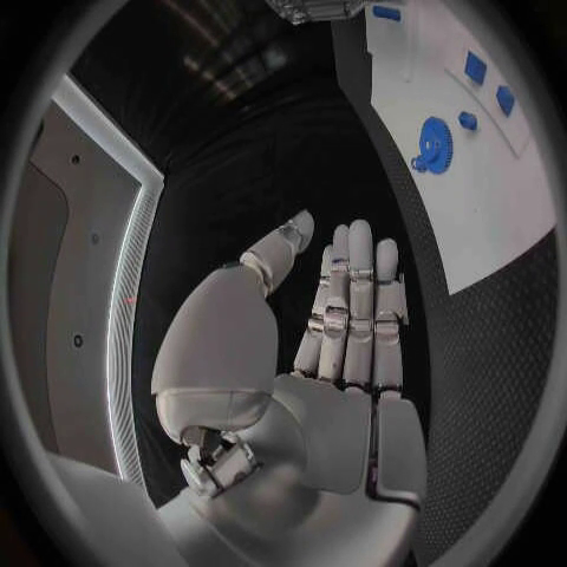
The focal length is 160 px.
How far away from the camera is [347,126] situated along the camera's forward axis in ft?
2.44

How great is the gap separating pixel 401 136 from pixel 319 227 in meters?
0.47

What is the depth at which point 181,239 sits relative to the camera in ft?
3.29

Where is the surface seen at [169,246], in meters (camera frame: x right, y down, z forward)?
(-0.906, -0.235, 1.045)

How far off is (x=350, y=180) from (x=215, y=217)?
78.3 cm

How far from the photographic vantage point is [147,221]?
49.19 inches

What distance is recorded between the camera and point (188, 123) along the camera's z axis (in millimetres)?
1047

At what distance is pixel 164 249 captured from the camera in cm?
106.3

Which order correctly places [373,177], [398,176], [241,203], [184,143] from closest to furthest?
[398,176] < [373,177] < [241,203] < [184,143]

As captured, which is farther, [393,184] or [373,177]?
[373,177]

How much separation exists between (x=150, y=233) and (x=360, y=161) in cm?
182.5

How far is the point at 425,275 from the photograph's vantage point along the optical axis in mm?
227

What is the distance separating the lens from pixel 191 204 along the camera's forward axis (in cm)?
104.4

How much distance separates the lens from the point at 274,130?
3.032 ft

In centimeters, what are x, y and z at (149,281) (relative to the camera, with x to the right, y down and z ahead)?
(-115.8, -1.6, 107.2)

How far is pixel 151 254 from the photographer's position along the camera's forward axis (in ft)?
3.75

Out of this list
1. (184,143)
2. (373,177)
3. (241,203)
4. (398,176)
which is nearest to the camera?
(398,176)

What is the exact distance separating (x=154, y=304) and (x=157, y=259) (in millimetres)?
308

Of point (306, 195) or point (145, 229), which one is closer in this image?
point (306, 195)

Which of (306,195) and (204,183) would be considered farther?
(204,183)

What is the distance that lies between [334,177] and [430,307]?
65.9 cm

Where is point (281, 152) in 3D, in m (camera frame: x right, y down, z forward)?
(-0.028, -0.634, 0.853)

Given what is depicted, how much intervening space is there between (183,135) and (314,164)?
1.38 m
